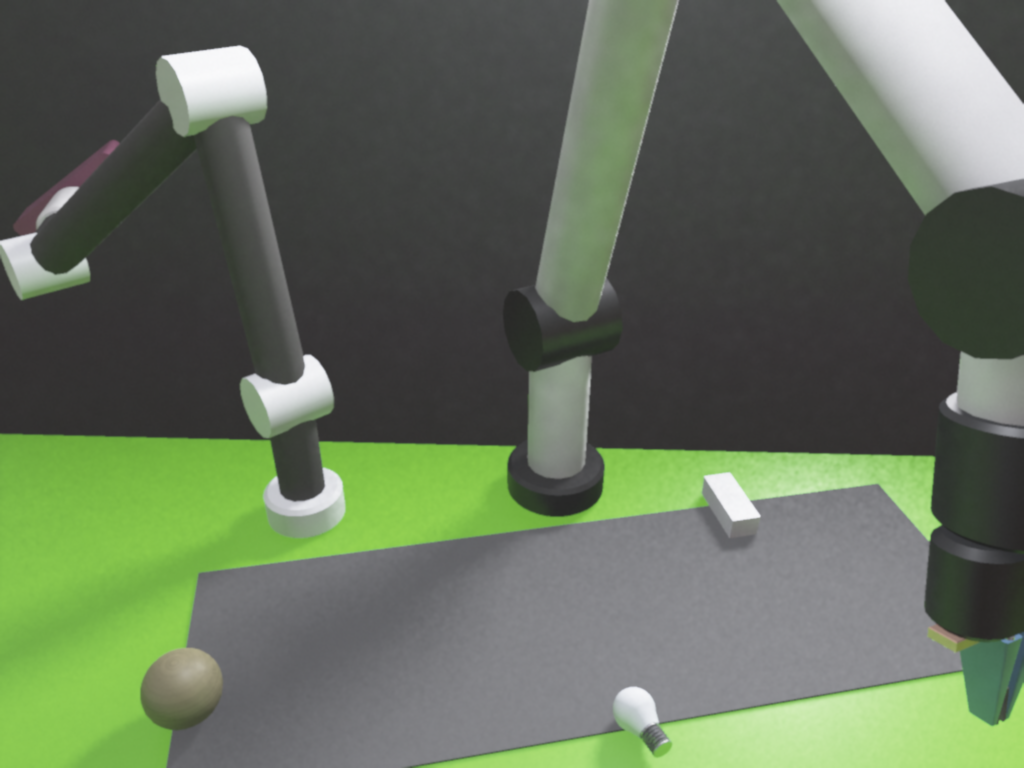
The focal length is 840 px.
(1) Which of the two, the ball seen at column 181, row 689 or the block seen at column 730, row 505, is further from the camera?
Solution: block
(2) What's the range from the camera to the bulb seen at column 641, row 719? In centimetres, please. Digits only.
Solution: 59.6
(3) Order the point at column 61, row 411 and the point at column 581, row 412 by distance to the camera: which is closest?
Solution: point at column 581, row 412
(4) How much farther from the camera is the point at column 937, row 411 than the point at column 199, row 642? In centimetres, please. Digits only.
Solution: 50.9
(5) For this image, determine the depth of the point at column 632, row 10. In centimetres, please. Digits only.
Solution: 52.6
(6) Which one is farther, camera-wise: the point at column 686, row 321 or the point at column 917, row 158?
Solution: point at column 686, row 321
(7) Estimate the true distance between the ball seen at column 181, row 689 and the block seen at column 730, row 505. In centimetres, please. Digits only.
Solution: 49.7
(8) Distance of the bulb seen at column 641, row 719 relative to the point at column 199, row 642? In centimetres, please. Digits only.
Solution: 36.0
